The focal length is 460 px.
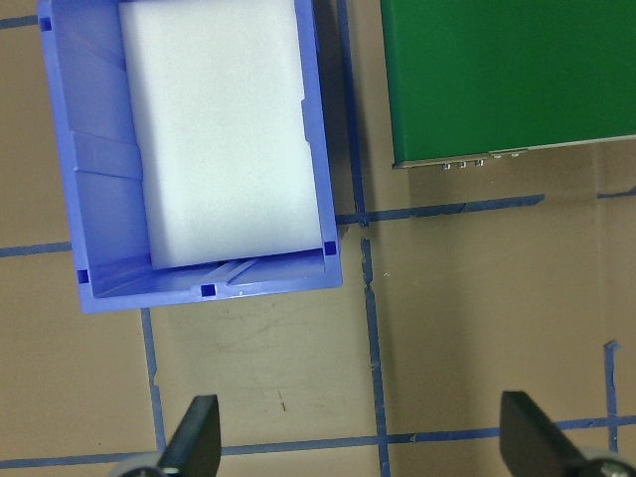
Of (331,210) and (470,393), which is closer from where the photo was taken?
(331,210)

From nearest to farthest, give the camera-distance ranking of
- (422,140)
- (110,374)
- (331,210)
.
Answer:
(331,210) → (422,140) → (110,374)

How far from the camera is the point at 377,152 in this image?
0.47 metres

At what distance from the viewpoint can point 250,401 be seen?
499mm

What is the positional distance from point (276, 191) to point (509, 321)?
27.3cm

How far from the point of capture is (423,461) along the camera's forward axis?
1.619ft

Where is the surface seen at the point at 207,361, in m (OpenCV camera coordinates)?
(-0.124, 0.132, 0.498)

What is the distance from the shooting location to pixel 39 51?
1.572 ft

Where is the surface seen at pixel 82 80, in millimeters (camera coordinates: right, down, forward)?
(-195, -129, 375)

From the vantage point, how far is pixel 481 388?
48.3 centimetres

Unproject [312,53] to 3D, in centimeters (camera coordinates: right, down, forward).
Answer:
(-0.7, -13.8, 34.1)

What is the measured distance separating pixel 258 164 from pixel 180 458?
0.36m

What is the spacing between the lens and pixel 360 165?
0.47m

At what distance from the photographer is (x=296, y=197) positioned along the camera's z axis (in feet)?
1.46

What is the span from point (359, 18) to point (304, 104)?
177 mm

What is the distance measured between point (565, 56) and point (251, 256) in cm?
33.1

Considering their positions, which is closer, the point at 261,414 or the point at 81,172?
the point at 81,172

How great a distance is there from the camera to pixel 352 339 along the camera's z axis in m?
0.49

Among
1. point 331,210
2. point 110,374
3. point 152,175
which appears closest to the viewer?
point 331,210

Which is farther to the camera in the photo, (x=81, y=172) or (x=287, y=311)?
(x=287, y=311)

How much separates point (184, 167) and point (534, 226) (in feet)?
1.16

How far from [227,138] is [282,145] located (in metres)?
0.06

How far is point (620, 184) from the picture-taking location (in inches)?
17.95
